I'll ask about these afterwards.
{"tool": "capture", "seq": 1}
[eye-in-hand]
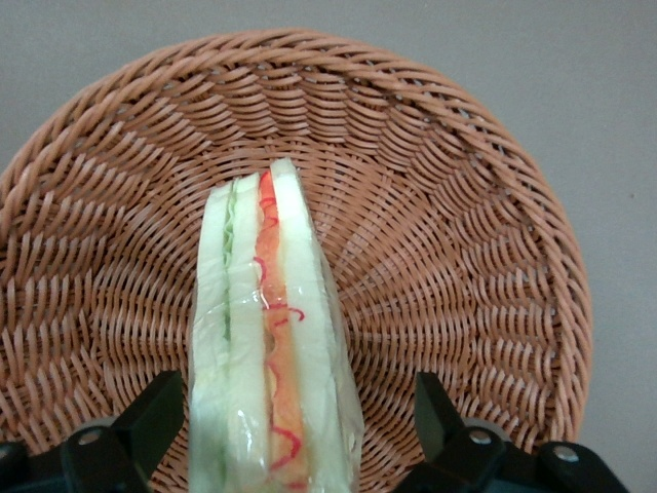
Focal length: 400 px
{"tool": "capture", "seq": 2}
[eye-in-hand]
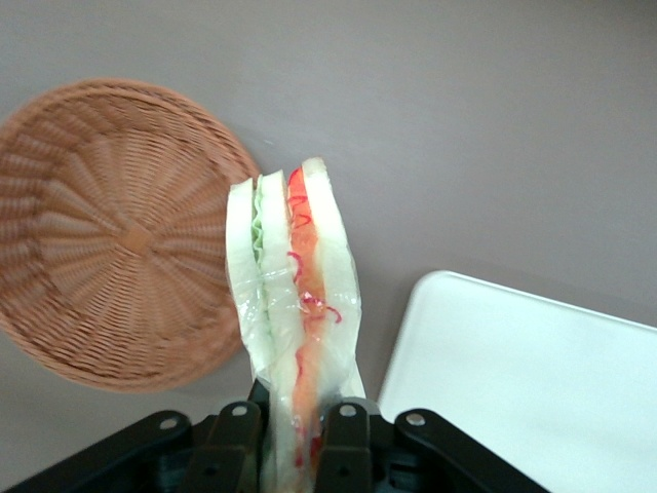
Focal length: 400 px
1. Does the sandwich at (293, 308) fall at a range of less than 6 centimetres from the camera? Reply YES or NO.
NO
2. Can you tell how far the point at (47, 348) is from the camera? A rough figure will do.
39 centimetres
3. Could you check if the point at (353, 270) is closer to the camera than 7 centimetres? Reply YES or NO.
NO
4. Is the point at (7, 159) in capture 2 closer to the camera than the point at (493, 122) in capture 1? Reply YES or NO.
NO
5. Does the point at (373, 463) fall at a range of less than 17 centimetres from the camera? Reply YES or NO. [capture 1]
NO
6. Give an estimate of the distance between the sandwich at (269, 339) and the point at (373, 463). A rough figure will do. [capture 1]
14 centimetres
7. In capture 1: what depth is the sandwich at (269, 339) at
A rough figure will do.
14 centimetres
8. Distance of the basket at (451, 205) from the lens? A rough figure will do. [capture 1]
21 centimetres
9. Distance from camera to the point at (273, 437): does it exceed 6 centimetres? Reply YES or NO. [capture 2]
YES
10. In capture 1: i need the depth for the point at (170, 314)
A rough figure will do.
22 centimetres
